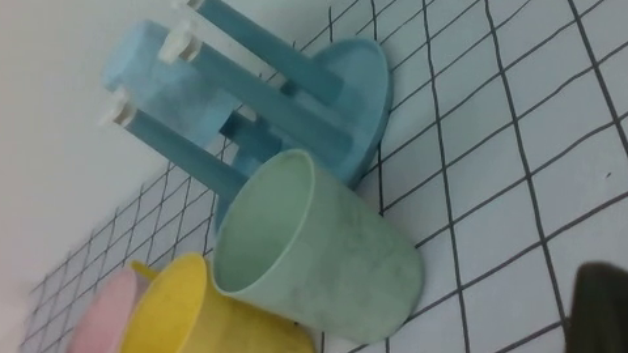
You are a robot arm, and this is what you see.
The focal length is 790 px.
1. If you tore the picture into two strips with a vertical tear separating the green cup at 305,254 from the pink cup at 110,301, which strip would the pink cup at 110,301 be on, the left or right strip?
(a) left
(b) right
(a) left
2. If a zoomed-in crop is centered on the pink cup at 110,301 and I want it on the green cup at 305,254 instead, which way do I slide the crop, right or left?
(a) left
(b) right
(b) right
